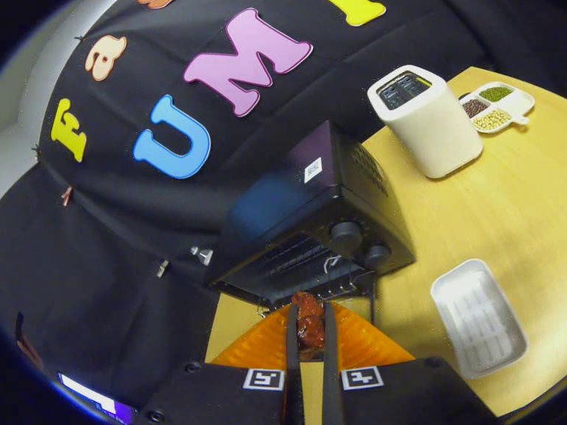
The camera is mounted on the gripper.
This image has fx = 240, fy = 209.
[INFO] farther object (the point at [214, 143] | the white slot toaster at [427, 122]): the point at [214, 143]
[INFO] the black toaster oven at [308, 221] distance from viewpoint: 25.8 centimeters
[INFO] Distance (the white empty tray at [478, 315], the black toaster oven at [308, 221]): 23.6 centimeters
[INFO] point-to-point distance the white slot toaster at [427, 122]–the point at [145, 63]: 90.0 centimeters
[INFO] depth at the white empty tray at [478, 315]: 17.5 centimeters
